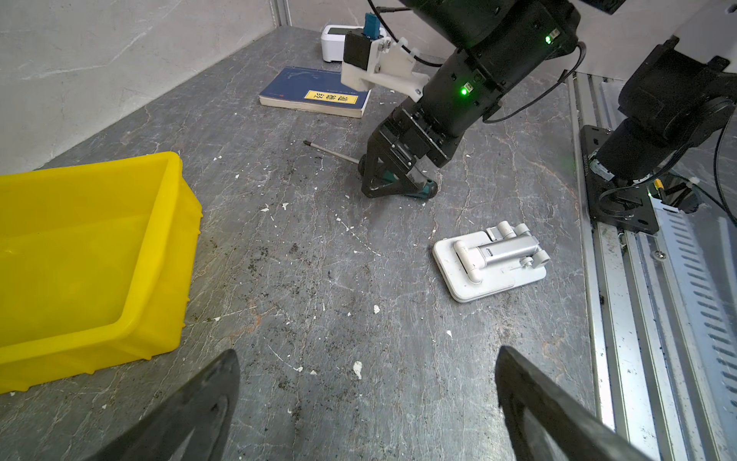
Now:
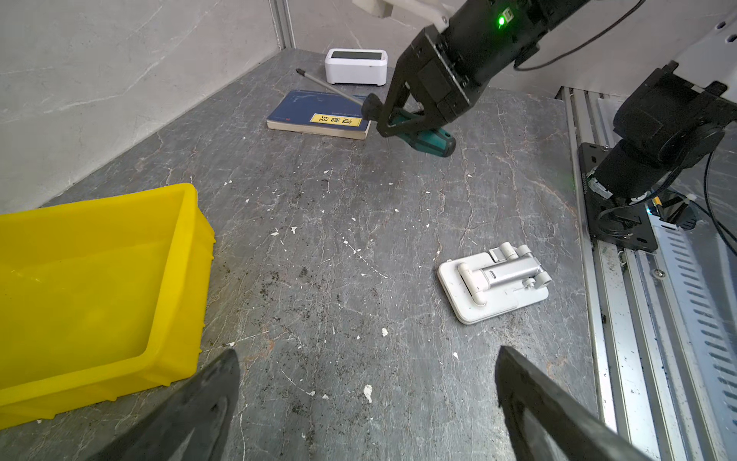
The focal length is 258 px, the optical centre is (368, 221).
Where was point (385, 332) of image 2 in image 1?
[376, 309]
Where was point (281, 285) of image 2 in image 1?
[270, 261]
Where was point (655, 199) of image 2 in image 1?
[657, 182]
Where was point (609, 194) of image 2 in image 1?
[611, 175]
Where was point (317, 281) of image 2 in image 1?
[308, 258]
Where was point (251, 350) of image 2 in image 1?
[237, 325]
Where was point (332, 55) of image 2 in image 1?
[328, 32]
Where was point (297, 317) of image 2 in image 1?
[286, 293]
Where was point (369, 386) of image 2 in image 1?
[358, 363]
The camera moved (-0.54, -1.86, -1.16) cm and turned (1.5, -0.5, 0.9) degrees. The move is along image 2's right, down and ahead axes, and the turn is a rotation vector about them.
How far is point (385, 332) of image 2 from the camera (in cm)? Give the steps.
In image 1: (376, 309)
Lens distortion: small, but non-square pixels can throw off triangulation
Estimated depth ~ 26.8 cm
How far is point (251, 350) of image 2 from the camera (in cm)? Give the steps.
In image 1: (237, 325)
Lens distortion: small, but non-square pixels can throw off triangulation
Estimated depth ~ 25.8 cm
